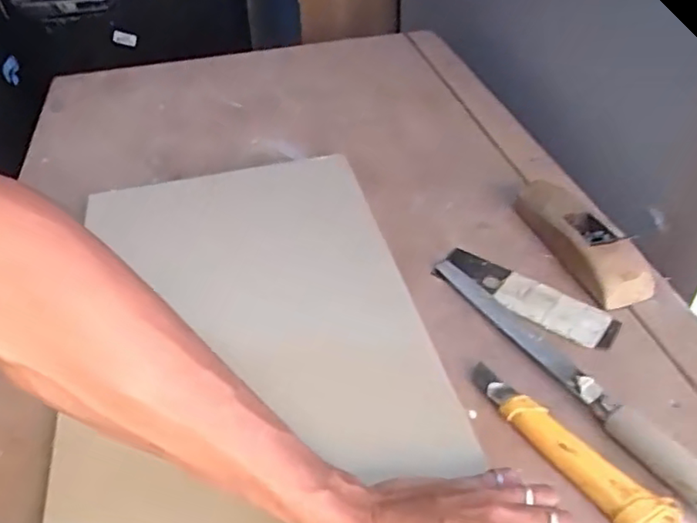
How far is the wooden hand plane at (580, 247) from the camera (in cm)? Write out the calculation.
Edges: (529, 182), (642, 301)
True span across the line of sight ≈ 17.1 cm
Span in the image = √((642 - 529)² + (301 - 182)²) = 164 px
Focal length ≈ 600 px
Depth = focal length × true span / span in the image = 600 × 17.1 / 164 = 62.6 cm
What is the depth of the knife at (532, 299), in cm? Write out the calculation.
Edges: (443, 259), (615, 338)
True span across the line of sight ≈ 18.5 cm
Span in the image = √((615 - 443)² + (338 - 259)²) = 189 px
Depth = focal length × true span / span in the image = 600 × 18.5 / 189 = 58.7 cm
